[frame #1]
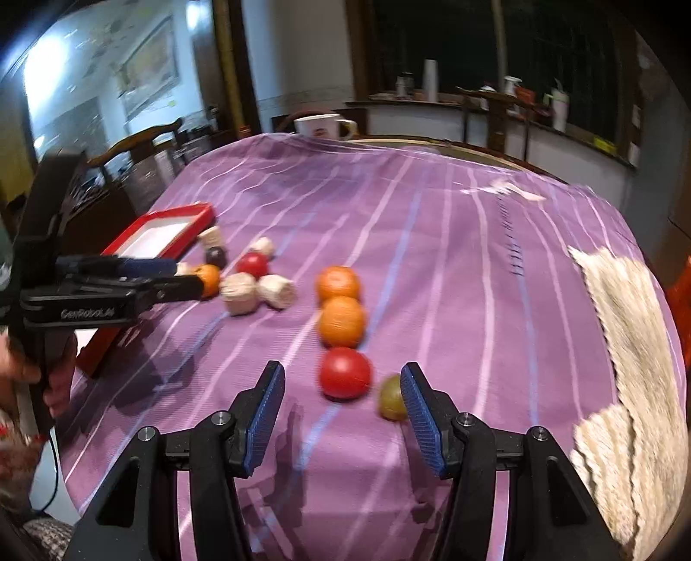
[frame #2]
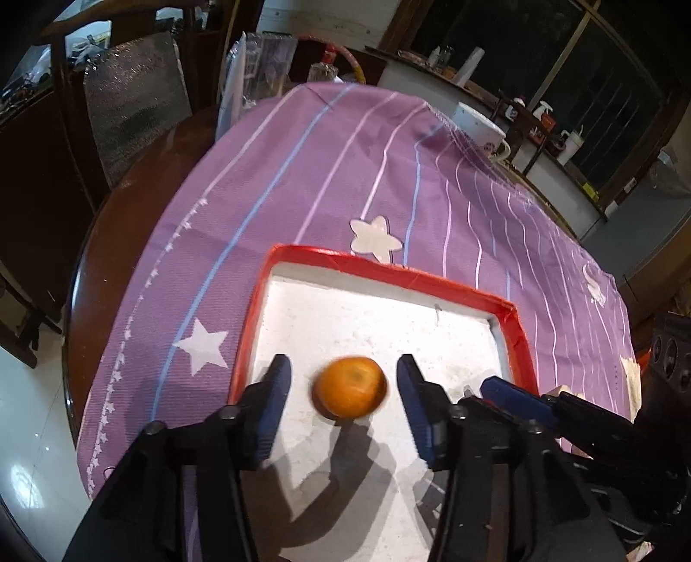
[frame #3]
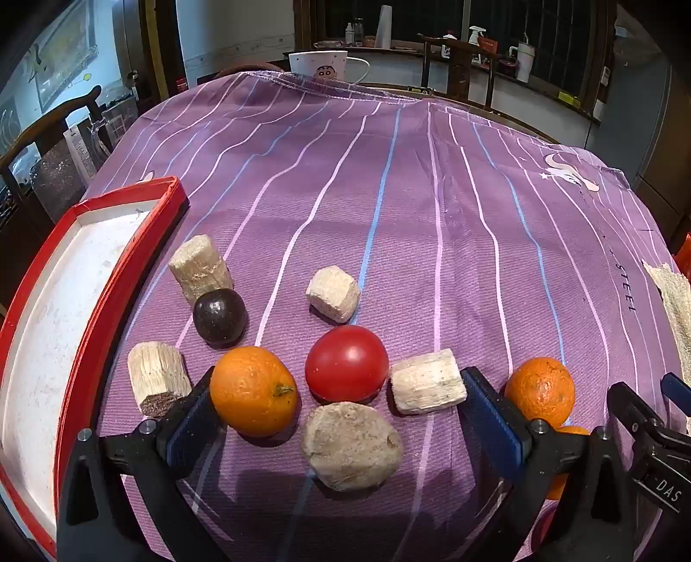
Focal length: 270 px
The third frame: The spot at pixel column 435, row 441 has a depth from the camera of 9.1 cm.
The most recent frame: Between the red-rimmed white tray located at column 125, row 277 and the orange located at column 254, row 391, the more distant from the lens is the red-rimmed white tray.
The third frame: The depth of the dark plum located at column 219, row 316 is 11.0 cm.
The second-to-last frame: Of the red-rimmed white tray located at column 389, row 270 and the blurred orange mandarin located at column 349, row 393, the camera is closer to the blurred orange mandarin.
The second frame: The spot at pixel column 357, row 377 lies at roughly 12.1 cm from the camera.
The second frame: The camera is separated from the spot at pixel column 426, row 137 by 32.7 cm.
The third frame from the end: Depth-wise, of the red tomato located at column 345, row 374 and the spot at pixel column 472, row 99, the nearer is the red tomato located at column 345, row 374.
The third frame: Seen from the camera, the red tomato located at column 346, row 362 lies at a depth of 9.2 cm.
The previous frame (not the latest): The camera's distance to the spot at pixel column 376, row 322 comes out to 17.4 cm.
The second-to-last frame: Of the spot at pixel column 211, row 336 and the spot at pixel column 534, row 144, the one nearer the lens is the spot at pixel column 211, row 336.
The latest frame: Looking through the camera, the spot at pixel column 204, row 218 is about 17.7 cm away.
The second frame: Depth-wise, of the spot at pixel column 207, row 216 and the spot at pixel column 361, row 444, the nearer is the spot at pixel column 361, row 444.
